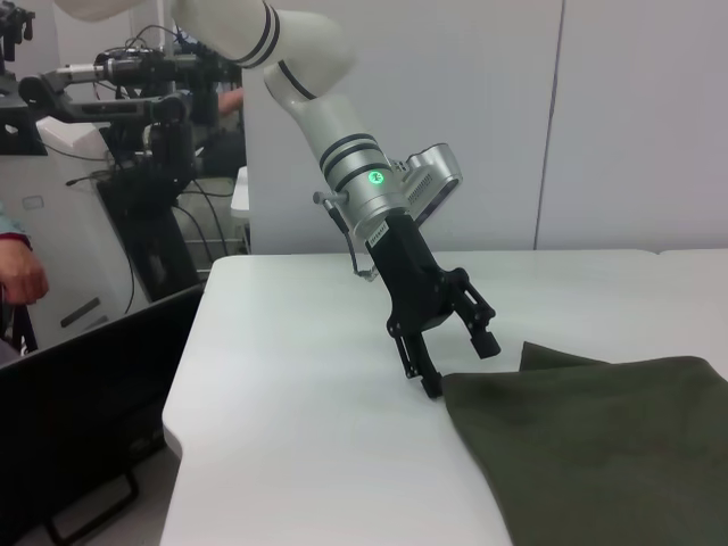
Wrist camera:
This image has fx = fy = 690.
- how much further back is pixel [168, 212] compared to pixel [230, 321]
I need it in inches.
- 54.0 inches
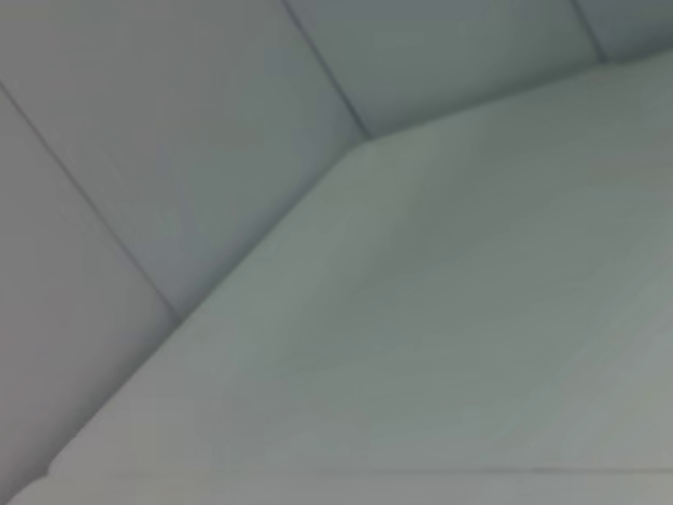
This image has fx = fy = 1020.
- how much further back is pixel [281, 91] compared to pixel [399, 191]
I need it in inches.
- 7.0 inches
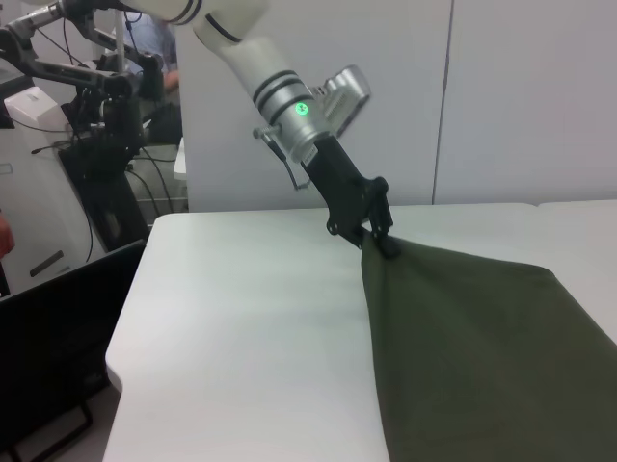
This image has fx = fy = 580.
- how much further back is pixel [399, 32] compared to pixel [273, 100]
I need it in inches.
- 10.5 inches
